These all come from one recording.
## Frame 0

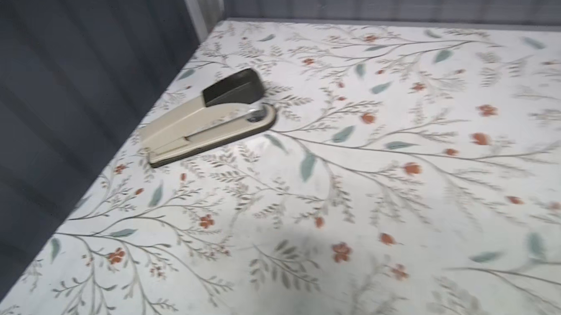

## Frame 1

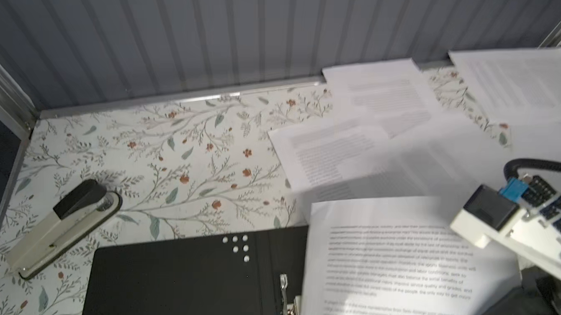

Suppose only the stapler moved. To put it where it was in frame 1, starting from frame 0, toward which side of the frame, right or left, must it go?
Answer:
left
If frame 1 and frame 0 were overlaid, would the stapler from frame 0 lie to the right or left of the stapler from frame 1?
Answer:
right
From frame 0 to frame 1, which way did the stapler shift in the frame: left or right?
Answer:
left
